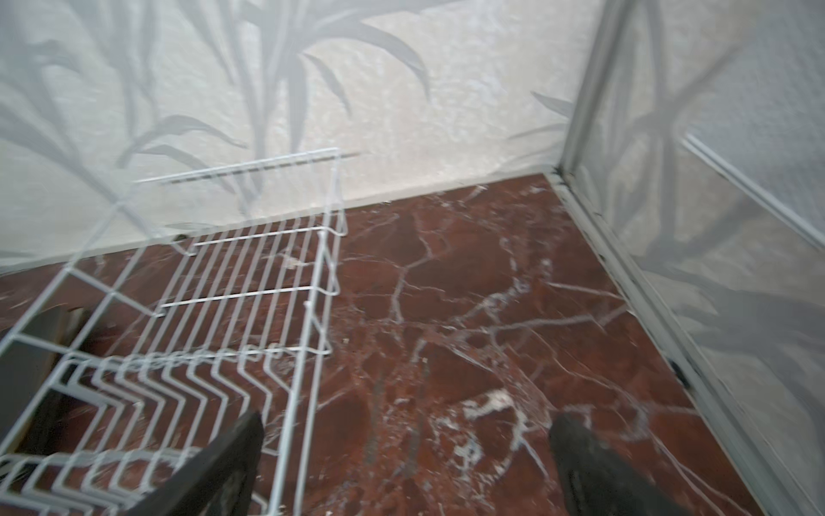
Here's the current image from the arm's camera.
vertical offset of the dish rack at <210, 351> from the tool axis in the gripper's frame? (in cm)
down by 18.7
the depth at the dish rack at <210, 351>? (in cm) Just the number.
38.4
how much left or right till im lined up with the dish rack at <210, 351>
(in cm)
left by 25.0
